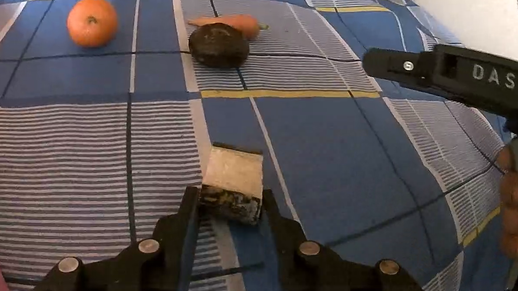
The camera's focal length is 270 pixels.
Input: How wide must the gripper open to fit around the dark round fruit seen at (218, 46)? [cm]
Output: 4.3
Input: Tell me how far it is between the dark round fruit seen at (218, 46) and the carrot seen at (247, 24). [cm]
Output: 5.3
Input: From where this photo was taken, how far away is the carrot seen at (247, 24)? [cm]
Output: 21.7
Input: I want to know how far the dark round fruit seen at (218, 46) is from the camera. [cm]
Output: 18.1
